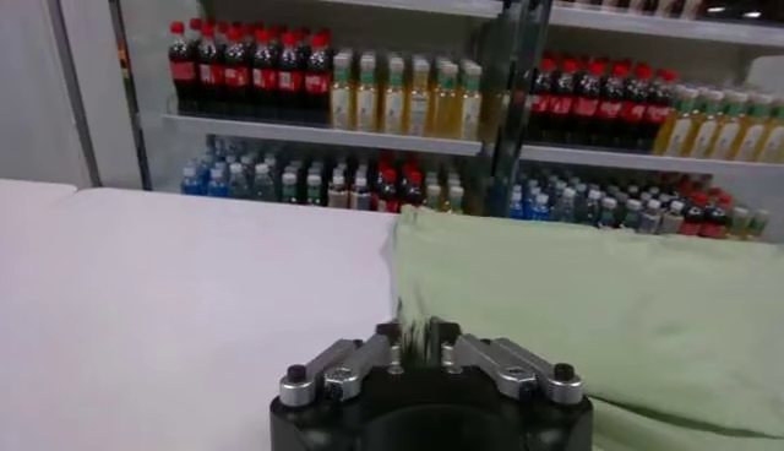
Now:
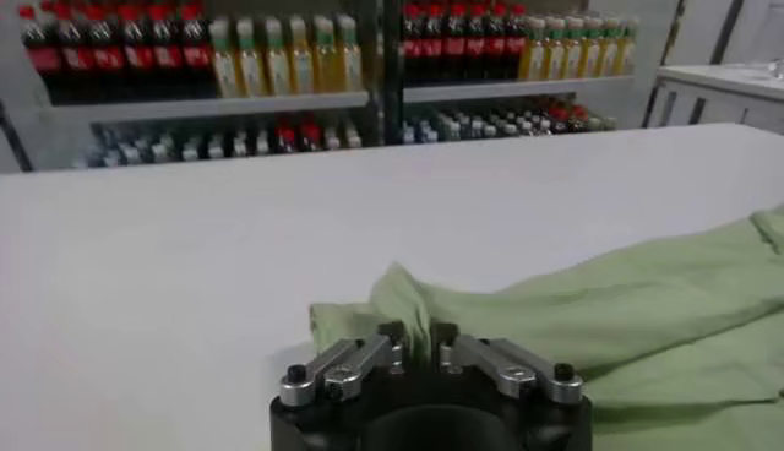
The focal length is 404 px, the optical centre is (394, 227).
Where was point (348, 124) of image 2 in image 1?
[451, 172]
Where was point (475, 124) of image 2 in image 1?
[593, 193]
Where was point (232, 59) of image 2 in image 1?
[349, 91]
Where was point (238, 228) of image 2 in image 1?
[341, 311]
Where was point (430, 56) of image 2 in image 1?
[556, 114]
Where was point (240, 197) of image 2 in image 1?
[347, 264]
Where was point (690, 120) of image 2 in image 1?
out of view
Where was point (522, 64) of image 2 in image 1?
[661, 135]
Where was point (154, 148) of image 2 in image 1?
[258, 167]
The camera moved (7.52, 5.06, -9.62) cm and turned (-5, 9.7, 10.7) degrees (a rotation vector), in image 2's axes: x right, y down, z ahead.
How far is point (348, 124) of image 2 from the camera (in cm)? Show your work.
In image 1: (451, 172)
Lens distortion: small
Corrected for the turn = (451, 172) rotated by (5, -9.7, -10.7) degrees = (368, 133)
Disparity in x = 368 - 348 = 20 px
Pixels from centre = 368 - 394 = -26 px
Depth = (focal length × move right - pixels from centre × move ahead) / disparity = (404 × 7.52 - (-26) × (-9.62)) / 20 = (3038.08 - 250.12) / 20 = 2787.96 / 20 = 139.4 cm
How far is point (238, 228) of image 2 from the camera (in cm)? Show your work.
In image 1: (341, 311)
Lens distortion: small
Corrected for the turn = (341, 311) rotated by (5, -9.7, -10.7) degrees = (285, 292)
Disparity in y = 292 - 228 = 64 px
Pixels from centre = 292 - 227 = 65 px
Depth = (focal length × move down - pixels from centre × move ahead) / disparity = (404 × 5.06 - 65 × (-9.62)) / 64 = (2044.24 - (-625.3)) / 64 = 2669.54 / 64 = 41.7 cm
